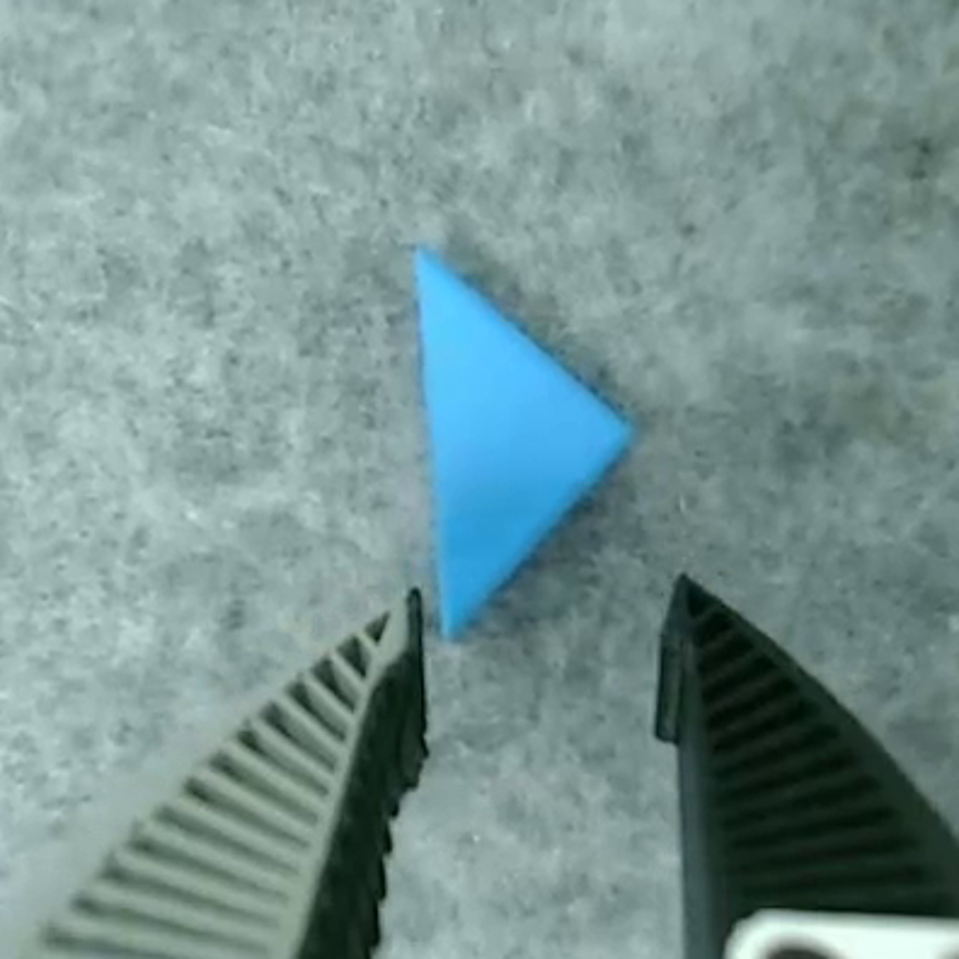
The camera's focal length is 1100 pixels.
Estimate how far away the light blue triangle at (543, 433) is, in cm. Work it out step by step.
True span ≈ 2.3 cm
Opposite edges: (430, 442), (628, 427)
Apparent span = √((628 - 430)² + (442 - 427)²) = 199 px
Depth = focal length · true span / apparent span = 1100 · 2.3 / 199 = 12.7 cm
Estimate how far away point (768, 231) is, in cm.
13.3
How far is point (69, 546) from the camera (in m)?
0.134
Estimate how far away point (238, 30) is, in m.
0.132
